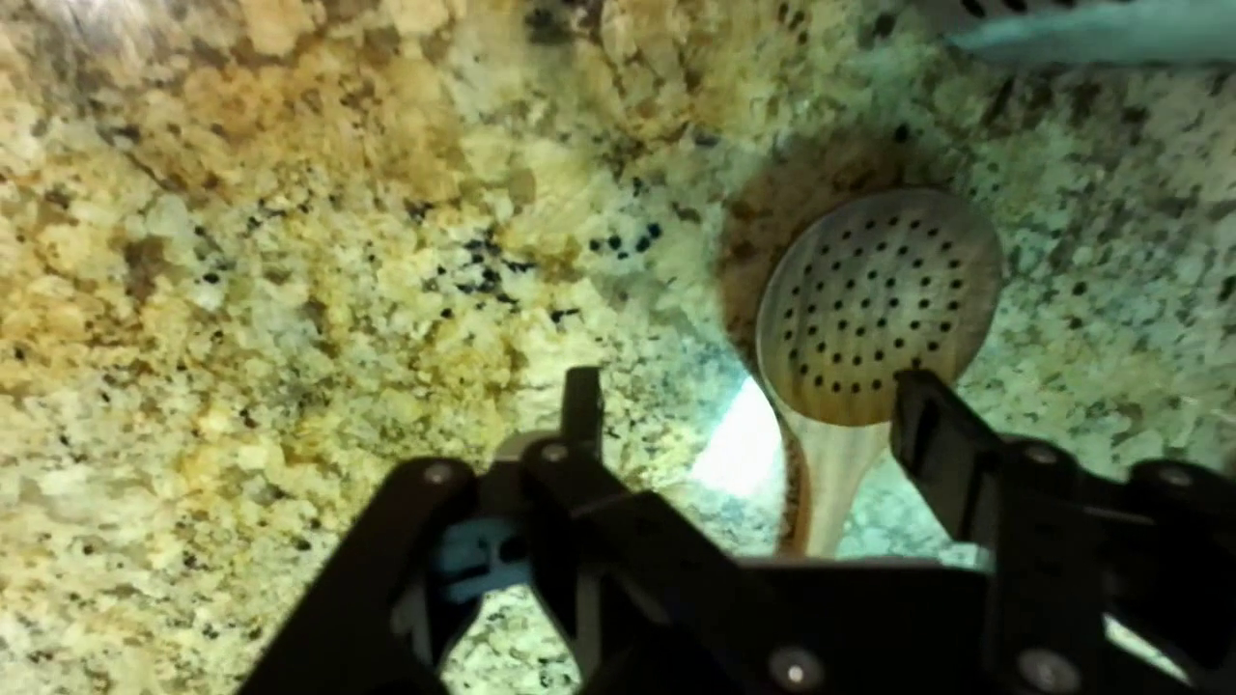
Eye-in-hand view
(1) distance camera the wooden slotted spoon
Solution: 8.8 inches
